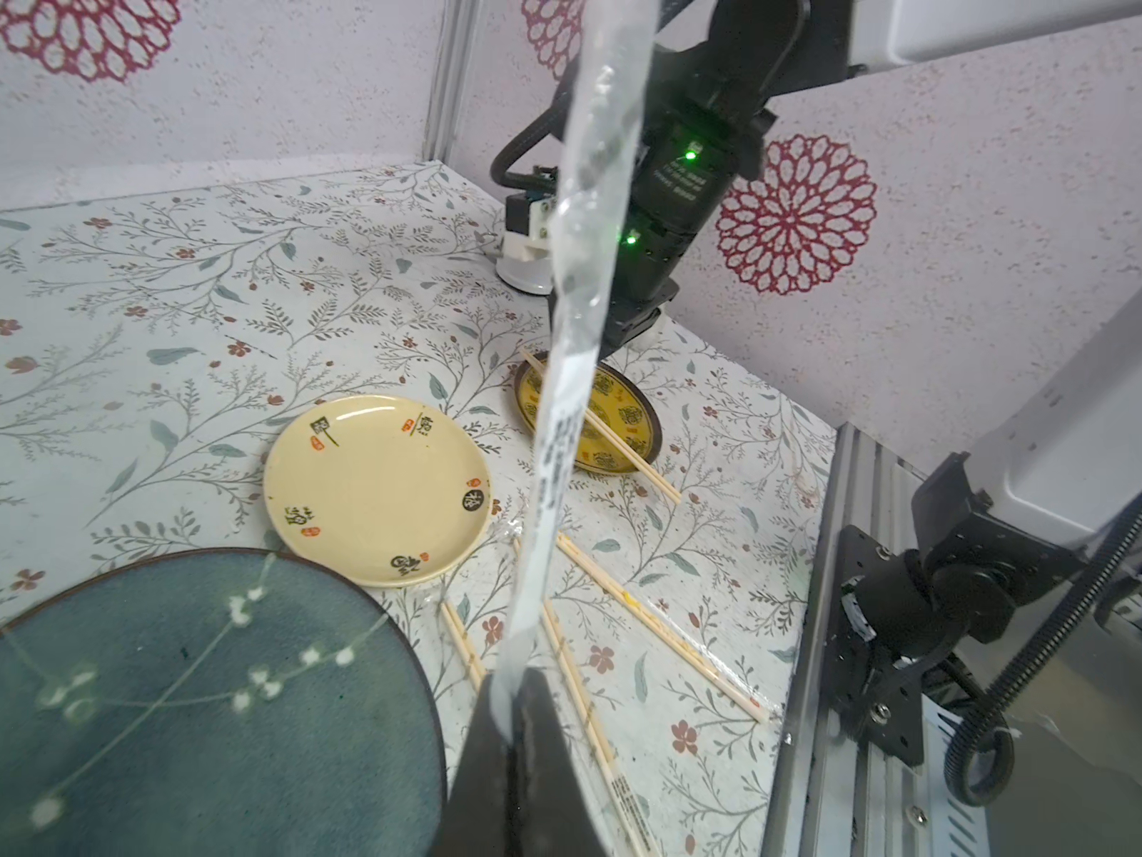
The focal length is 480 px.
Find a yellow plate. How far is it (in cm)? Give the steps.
Location: (375, 477)
Edge pixels: (264, 491), (490, 491)
Span in the image = 490 - 264 = 226 px
True span: about 14.5 cm
Depth = focal length * true span / span in the image = 480 * 14.5 / 226 = 30.8 cm
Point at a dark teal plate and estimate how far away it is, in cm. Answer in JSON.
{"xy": [170, 715], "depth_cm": 21.4}
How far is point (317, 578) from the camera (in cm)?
25.6
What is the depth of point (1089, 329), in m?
0.49
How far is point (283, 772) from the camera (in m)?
0.21
